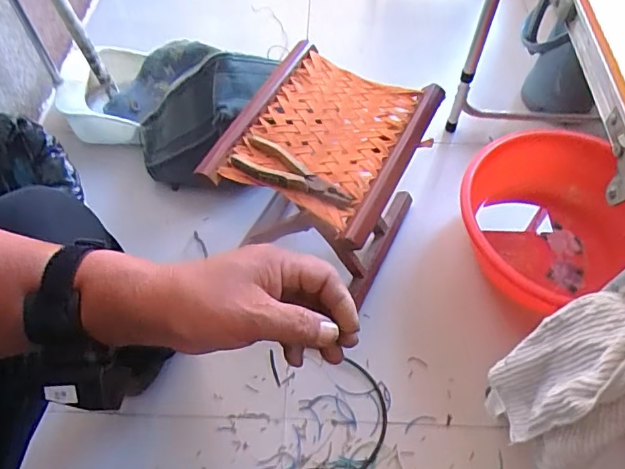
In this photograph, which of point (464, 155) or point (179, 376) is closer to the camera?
point (179, 376)

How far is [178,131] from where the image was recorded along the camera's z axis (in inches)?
37.10

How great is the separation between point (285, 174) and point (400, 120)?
0.200m

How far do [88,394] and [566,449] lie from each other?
1.448 feet

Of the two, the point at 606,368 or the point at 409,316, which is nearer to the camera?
the point at 606,368

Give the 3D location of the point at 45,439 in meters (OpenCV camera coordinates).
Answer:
(-0.415, 0.318, 0.778)

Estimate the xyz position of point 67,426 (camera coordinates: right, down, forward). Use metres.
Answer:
(-0.389, 0.305, 0.795)

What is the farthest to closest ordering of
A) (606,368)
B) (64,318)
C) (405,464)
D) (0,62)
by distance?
(0,62) → (405,464) → (606,368) → (64,318)

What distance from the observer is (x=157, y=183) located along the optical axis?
3.440 ft

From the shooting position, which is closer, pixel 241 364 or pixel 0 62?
pixel 241 364

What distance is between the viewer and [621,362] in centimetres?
40.1

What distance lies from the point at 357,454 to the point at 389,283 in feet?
0.995

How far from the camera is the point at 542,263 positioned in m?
0.913

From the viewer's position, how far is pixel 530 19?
1003 millimetres

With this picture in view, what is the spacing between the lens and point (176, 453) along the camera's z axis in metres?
0.763

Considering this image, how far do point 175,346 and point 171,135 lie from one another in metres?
0.700

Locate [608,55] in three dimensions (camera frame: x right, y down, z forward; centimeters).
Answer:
(26.7, -16.2, 45.1)

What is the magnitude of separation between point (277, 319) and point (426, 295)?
0.649 metres

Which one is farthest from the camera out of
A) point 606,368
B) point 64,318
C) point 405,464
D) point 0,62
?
point 0,62

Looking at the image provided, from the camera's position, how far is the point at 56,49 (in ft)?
3.871

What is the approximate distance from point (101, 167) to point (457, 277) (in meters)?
0.790

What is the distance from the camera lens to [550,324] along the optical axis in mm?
511

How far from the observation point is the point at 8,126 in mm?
764
